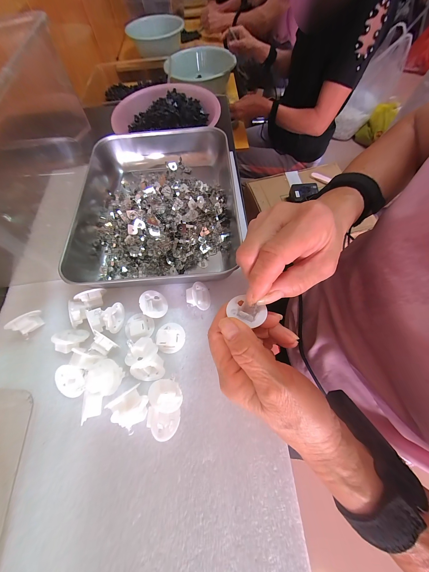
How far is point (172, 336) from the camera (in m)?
0.20
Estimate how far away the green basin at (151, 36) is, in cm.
108.8
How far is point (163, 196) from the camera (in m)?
0.25
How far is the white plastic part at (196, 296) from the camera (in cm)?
22.9
